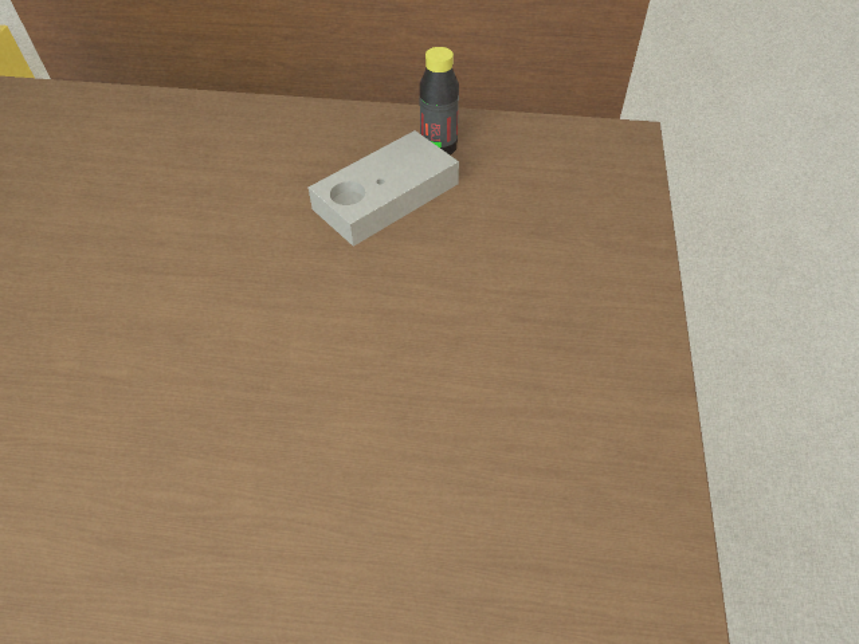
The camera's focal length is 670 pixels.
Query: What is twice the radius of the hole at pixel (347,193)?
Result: ~3.9 cm
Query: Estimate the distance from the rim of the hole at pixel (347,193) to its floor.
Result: ~1.5 cm
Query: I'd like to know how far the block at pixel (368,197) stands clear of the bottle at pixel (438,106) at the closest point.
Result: ~0.8 cm
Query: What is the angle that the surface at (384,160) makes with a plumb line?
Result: ~90°
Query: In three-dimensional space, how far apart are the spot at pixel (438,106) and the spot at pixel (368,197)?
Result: ~14.0 cm
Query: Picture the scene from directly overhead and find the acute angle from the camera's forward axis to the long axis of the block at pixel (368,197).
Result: ~50°
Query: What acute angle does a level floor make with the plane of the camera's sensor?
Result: ~38°
